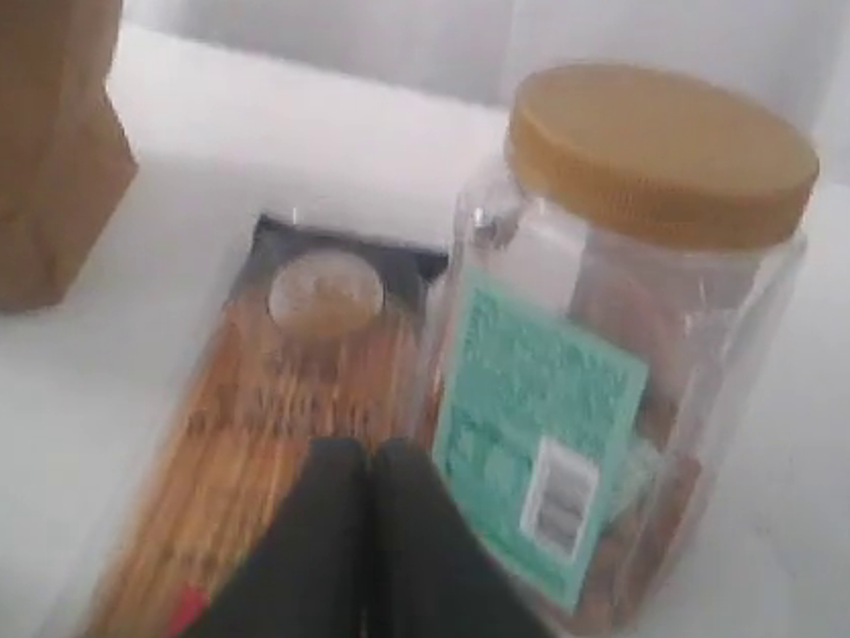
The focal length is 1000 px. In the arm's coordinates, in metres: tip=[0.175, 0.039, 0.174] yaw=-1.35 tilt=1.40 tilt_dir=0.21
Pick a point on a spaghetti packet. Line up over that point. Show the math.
Spaghetti packet: at (253, 451)
Going straight down, the gripper lands: below the image
Gap right in the image: about -0.024 m
Gap up in the image: about 0.188 m
Image right, in the arm's axes = (cos(yaw), sin(yaw)) = (cos(-1.35), sin(-1.35)) = (0.219, -0.976)
Image up, in the arm's axes = (-sin(yaw), cos(yaw)) = (0.976, 0.219)
Move = gap right * image right + gap up * image up = -0.024 * (0.219, -0.976) + 0.188 * (0.976, 0.219) = (0.178, 0.065) m
Target = tip + move = (0.175, 0.039) + (0.178, 0.065) = (0.353, 0.104) m
Length of the move = sqrt(0.178^2 + 0.065^2) = 0.189 m
Lined up already (within 0.02 m)? 0.189 >= 0.02, so no
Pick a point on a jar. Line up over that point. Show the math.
Jar: at (641, 329)
Going straight down, the gripper lands: below the image
Gap right in the image: about 0.089 m
Gap up in the image: about 0.153 m
Image right, in the arm's axes = (cos(yaw), sin(yaw)) = (cos(-1.35), sin(-1.35)) = (0.219, -0.976)
Image up, in the arm's axes = (-sin(yaw), cos(yaw)) = (0.976, 0.219)
Move = gap right * image right + gap up * image up = 0.089 * (0.219, -0.976) + 0.153 * (0.976, 0.219) = (0.169, -0.053) m
Target = tip + move = (0.175, 0.039) + (0.169, -0.053) = (0.344, -0.014) m
Length of the move = sqrt(0.169^2 + (-0.053)^2) = 0.177 m
Lined up already (within 0.02 m)? 0.177 >= 0.02, so no
